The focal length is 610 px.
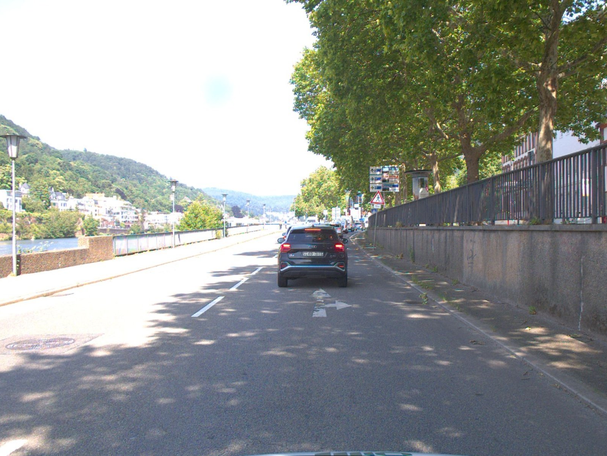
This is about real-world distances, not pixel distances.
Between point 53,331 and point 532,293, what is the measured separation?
7704mm

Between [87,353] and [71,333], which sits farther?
[71,333]

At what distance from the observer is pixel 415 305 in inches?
461

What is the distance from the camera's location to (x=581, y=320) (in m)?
8.34

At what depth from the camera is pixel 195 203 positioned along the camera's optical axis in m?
56.4

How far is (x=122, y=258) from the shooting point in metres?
29.2

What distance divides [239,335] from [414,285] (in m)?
7.62

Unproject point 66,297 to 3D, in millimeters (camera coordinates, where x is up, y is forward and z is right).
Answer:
(-1518, 14353, -5449)

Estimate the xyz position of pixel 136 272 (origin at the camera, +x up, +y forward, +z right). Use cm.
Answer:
(-151, 2210, -596)

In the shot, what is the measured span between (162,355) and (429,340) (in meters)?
3.41

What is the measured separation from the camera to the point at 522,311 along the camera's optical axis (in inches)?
396

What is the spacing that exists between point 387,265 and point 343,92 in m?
9.09

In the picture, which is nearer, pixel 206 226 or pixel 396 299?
pixel 396 299

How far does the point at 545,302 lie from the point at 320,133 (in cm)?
2953

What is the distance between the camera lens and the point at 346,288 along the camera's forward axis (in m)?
15.0

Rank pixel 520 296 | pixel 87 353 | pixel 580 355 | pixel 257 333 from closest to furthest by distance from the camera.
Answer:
1. pixel 580 355
2. pixel 87 353
3. pixel 257 333
4. pixel 520 296

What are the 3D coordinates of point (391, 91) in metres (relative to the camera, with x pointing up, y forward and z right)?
(5.54, 26.00, 3.75)

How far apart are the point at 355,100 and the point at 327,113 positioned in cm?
1177

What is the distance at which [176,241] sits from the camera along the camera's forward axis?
4262 cm

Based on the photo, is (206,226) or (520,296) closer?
(520,296)

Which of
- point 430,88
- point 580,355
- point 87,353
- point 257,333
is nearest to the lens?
point 580,355

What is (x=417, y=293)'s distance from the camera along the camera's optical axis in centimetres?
1385

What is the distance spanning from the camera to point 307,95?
140ft
